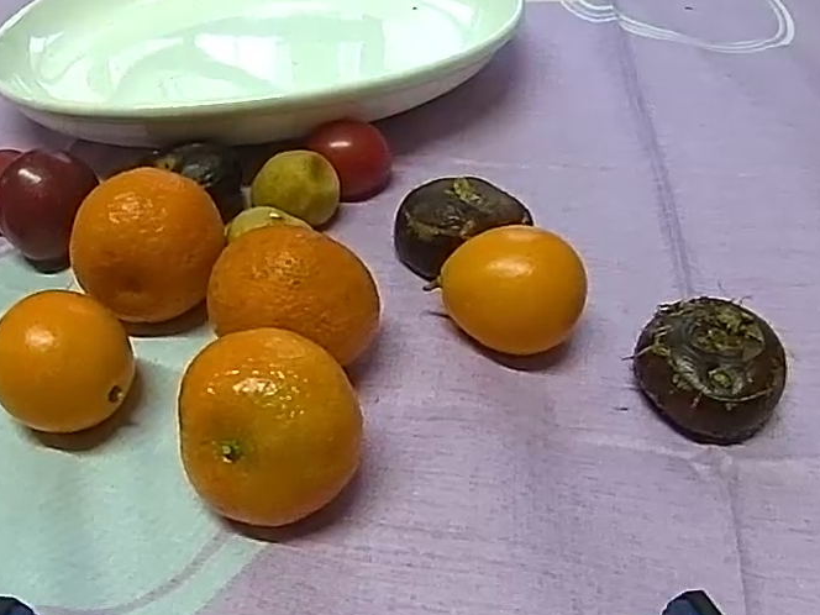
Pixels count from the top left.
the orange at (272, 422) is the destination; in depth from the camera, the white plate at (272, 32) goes closer
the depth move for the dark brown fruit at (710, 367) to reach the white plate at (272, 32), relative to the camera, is farther
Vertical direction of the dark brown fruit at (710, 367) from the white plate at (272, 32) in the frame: down
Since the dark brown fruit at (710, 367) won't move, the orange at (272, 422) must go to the right in the image to meet it.
